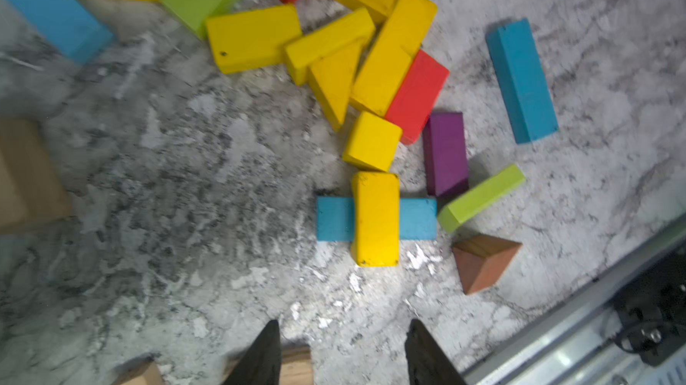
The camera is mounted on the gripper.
If the picture were flipped upside down, would the yellow bar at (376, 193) be below the yellow block at (248, 37)? No
Which appears later when sweeping across the photo from right to left, the yellow bar or the yellow block at (248, 37)? The yellow block
With a dark bar growing down from the image's top, would the yellow bar stay uncovered longer than the yellow block at (248, 37)? Yes
Knock the yellow bar into the yellow block at (248, 37): which way does the yellow block at (248, 37) go on camera, right or left? Left
